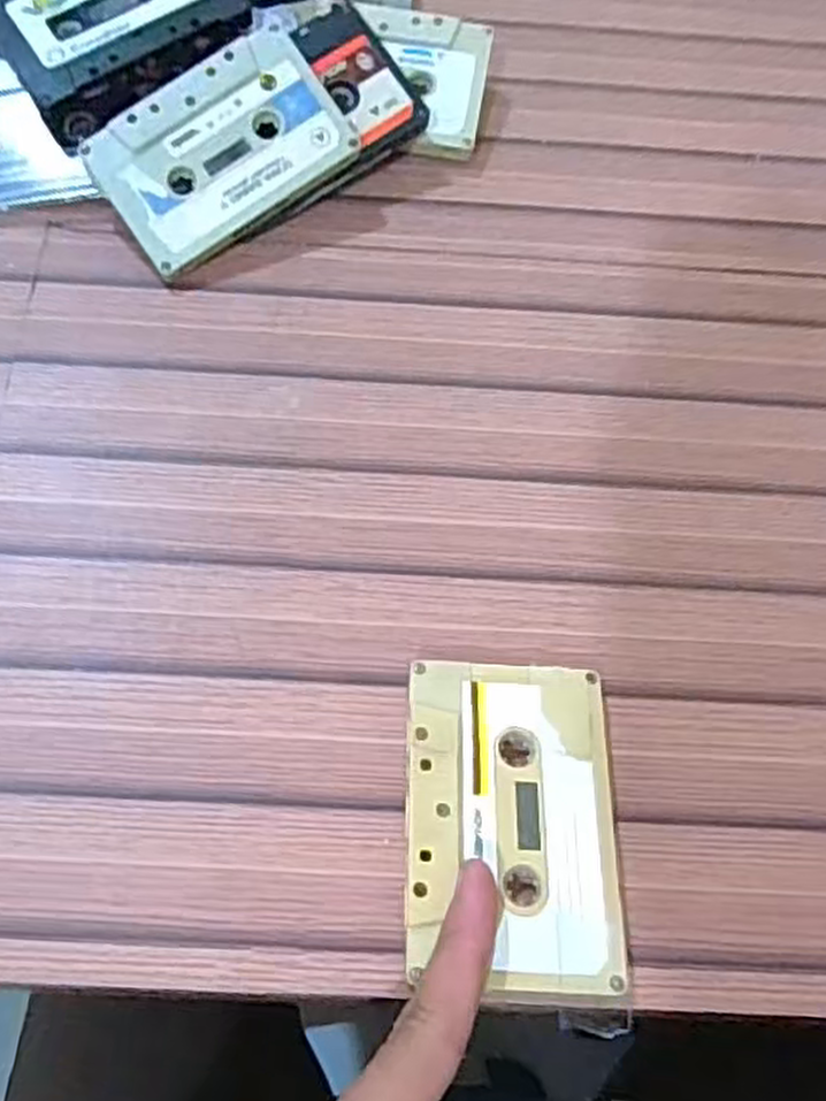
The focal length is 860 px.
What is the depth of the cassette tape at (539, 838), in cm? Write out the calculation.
Endpoints: (516, 666), (516, 1003)
Actual size ~ 10.5 cm
Apparent size = 1003 - 666 = 337 px
Distance = focal length * actual size / apparent size = 860 * 10.5 / 337 = 26.8 cm
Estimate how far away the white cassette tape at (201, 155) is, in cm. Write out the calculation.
Endpoints: (118, 215), (322, 84)
Actual size ~ 10.1 cm
Apparent size = sqrt((322 - 118)**2 + (215 - 84)**2) = 242 px
Distance = focal length * actual size / apparent size = 860 * 10.1 / 242 = 35.9 cm
